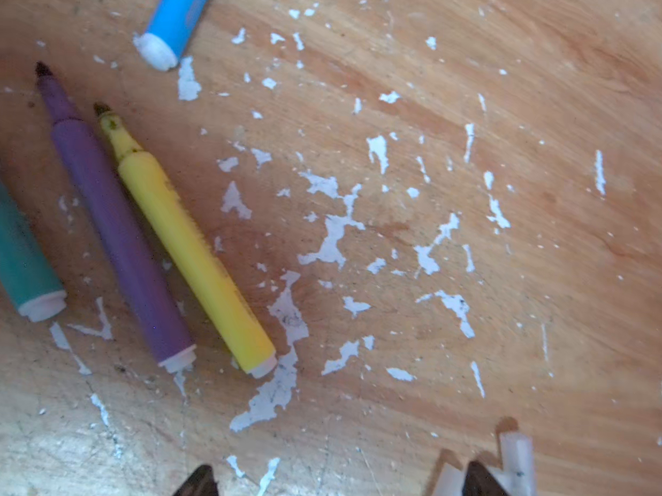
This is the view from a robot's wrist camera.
Q: Counting pixel rows from the top of the image, which of the purple pen @ (80, 146) or the blue pen @ (161, 44) has the lower row index?
A: the blue pen
Q: Sorting the blue pen @ (161, 44) and the purple pen @ (80, 146) by pixel row counted from the top, largest first, which ends up first in the list: the blue pen @ (161, 44) or the purple pen @ (80, 146)?
A: the purple pen
Q: Once the photo is flipped top to bottom, which side of the frame holds the purple pen @ (80, 146), left or right?
A: left
